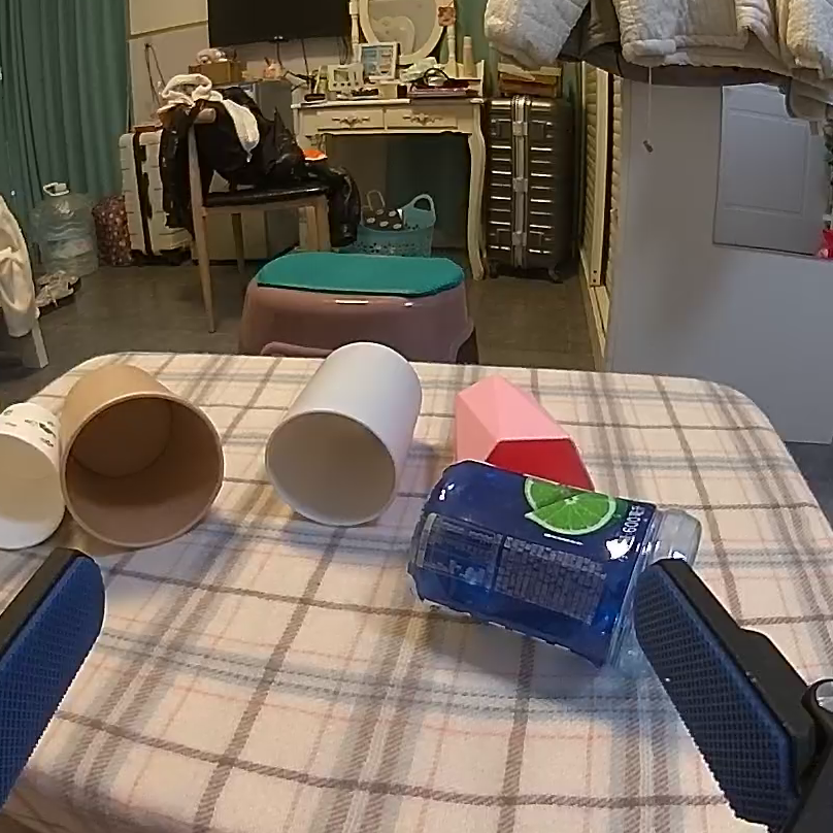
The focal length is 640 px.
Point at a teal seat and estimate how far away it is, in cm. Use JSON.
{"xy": [335, 273], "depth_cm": 93.4}
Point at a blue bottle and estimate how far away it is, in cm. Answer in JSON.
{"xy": [536, 557], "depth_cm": 22.2}
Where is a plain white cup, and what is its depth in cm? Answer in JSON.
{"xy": [3, 488], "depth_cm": 30.3}
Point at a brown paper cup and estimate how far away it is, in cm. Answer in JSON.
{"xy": [141, 460], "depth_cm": 36.2}
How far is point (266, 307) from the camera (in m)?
0.90
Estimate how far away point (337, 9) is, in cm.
250.5
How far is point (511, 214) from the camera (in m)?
2.33
